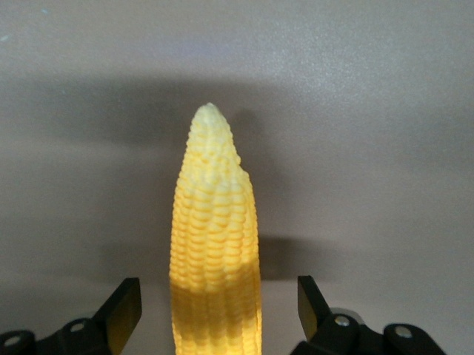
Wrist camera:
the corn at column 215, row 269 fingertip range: 0.05 m.
